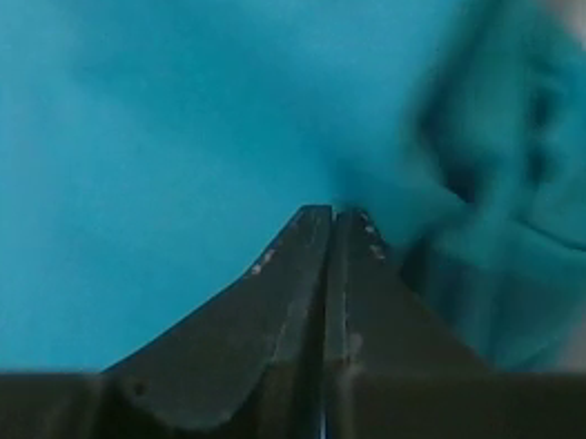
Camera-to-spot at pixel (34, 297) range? 24.8 centimeters
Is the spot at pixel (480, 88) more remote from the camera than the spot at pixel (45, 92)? no
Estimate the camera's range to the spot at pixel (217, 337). 9.2 centimeters
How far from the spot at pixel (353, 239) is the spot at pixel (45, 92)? 13.0 centimeters
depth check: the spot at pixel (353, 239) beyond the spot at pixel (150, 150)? no
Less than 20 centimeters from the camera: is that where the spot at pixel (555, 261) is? yes
